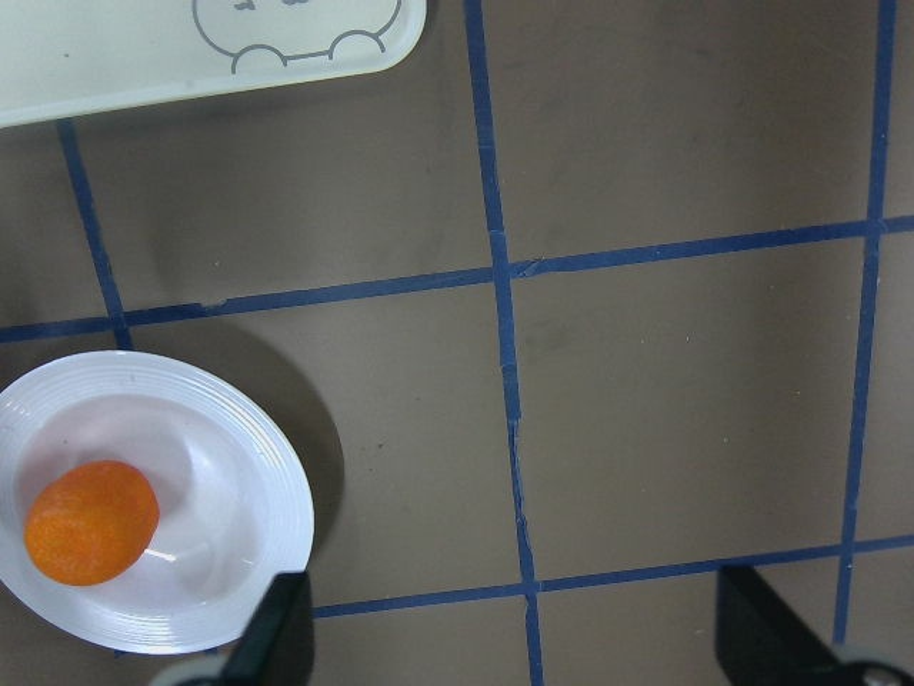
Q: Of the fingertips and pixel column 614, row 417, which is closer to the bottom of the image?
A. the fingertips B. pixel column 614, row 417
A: A
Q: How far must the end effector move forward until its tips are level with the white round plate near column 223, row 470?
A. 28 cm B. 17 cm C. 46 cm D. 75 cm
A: A
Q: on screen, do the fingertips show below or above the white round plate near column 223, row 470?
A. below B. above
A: A
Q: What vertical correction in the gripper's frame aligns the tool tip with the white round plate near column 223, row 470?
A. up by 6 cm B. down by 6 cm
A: B
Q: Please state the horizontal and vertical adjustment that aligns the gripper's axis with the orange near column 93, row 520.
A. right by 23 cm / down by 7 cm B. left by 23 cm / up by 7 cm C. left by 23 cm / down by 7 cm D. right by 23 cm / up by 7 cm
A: C
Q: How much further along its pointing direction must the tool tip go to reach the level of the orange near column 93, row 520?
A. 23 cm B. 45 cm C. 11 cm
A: A
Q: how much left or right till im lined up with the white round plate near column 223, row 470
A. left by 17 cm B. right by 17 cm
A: A
